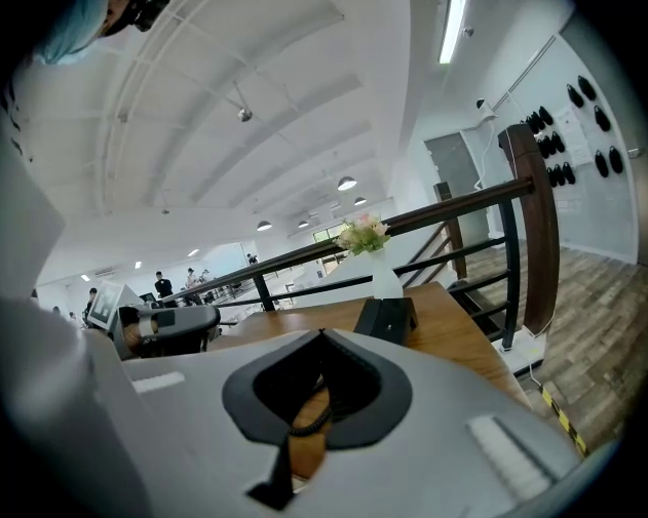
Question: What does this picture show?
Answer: A fisheye view of a bright white indoor space, with a vase of flowers on a wooden table beside a dark railing and people in the background.

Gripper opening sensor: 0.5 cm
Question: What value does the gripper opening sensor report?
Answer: 0.5 cm

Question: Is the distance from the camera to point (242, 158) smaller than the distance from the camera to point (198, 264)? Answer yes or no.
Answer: yes

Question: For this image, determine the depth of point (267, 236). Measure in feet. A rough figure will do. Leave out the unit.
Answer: 21

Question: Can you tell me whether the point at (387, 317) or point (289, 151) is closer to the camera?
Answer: point at (387, 317)

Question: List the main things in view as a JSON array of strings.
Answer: ["flowers", "white vase", "wooden table", "railing", "wooden post", "ceiling lights", "people", "black shoe-shaped items on the wall", "wood-look floor", "black and yellow striped tape"]

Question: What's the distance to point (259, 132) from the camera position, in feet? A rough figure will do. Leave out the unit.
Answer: 10

